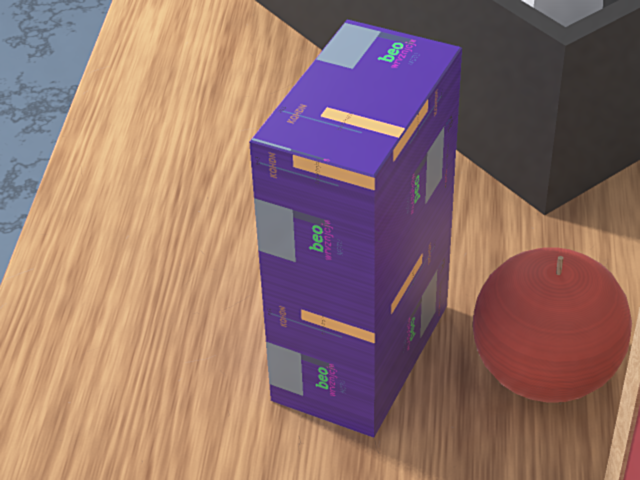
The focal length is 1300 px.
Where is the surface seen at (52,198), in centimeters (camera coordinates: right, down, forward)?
(-16.1, -2.5, 78.5)

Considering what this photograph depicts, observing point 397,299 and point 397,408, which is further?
point 397,408

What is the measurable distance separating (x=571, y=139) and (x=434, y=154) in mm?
161

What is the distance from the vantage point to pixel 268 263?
23.39 inches

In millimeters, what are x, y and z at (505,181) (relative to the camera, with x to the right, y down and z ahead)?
(111, -35, 779)

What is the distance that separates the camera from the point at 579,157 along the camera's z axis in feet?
2.460

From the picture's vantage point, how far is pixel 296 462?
637 mm

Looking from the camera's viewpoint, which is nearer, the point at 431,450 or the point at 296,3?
the point at 431,450

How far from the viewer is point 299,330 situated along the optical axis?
616 millimetres

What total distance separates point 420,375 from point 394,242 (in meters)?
0.118

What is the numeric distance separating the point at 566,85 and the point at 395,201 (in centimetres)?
18.1

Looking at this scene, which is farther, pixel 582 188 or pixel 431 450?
pixel 582 188

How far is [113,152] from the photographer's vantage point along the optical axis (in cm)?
81.5

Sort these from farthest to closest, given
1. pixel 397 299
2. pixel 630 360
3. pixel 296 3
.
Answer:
pixel 296 3 > pixel 397 299 > pixel 630 360

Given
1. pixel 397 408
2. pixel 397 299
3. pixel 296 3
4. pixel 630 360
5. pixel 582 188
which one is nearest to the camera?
pixel 630 360

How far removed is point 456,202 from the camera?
0.772m

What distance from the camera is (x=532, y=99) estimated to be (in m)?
0.722

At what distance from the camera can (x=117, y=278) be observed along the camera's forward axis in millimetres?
733

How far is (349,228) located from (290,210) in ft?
0.092

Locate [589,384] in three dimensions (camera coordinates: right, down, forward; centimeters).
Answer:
(13.0, 7.0, 62.6)

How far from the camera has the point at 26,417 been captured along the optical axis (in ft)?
2.172

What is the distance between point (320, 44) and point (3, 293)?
0.289m

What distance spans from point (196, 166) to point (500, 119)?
0.189 meters
